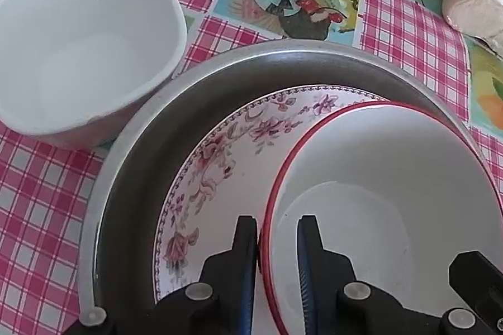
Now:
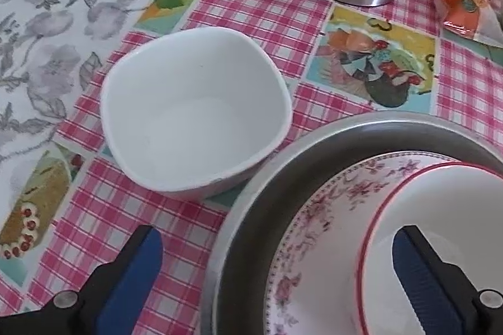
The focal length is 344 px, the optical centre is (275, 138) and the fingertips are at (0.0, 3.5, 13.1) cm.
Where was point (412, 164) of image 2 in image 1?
[329, 101]
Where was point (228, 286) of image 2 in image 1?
[108, 245]
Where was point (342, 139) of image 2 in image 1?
[245, 70]
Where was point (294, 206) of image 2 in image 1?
[187, 148]
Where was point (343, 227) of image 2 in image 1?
[247, 174]
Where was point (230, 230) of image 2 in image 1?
[109, 176]
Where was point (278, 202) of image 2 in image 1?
[169, 143]
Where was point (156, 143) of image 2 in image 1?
[38, 84]
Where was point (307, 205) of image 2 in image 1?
[200, 145]
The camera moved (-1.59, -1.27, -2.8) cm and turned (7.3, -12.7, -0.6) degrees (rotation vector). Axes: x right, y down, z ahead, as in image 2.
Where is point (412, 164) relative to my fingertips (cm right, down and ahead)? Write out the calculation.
Match in image 1: (329, 101)
Lens distortion: too large to triangulate
Depth by eye ≈ 19.7 cm
Right of the camera ≈ 8.3 cm
Down from the camera ≈ 1.6 cm
From the fingertips = (right, down, depth) − fingertips = (8.3, 1.6, 19.7) − (0.0, 3.5, 13.1) = (8.3, -1.9, 6.6) cm
Would the fingertips close on that exact spot? no
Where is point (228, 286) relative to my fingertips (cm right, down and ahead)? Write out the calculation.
Match in image 1: (108, 245)
Lens distortion: too large to triangulate
Depth by eye ≈ 14.9 cm
Right of the camera ≈ -2.2 cm
Down from the camera ≈ 6.9 cm
From the fingertips = (right, down, depth) − fingertips = (-2.2, 6.9, 14.9) − (0.0, 3.5, 13.1) = (-2.2, 3.4, 1.8) cm
Would the fingertips close on that exact spot? no
